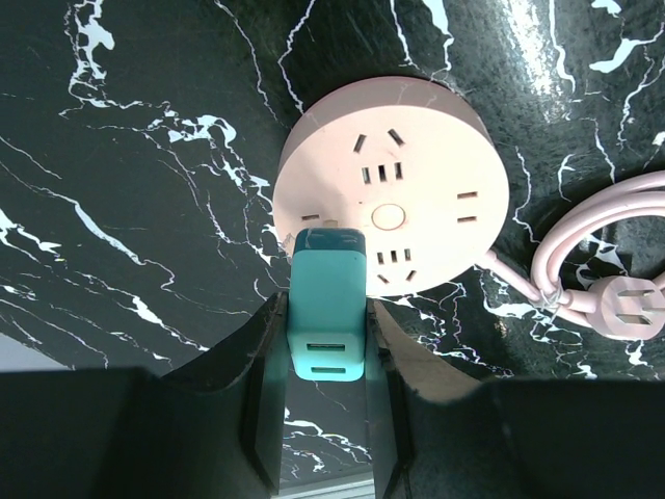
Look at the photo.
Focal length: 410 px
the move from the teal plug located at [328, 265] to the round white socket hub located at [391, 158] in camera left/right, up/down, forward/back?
0.9 inches right / 1.6 inches up / 0.9 inches forward
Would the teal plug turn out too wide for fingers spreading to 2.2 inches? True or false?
false
